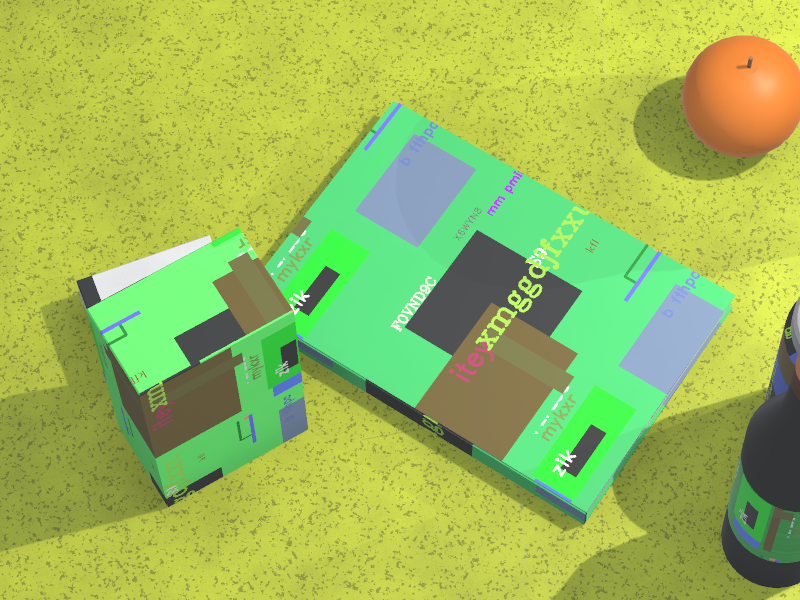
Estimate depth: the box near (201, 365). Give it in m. 1.38 metres
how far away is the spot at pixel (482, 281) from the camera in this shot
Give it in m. 1.55 metres
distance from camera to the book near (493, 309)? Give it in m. 1.54 metres
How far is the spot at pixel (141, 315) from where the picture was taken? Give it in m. 1.39 metres
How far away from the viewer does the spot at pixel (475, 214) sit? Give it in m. 1.57 metres
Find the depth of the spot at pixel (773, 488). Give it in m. 1.36 metres
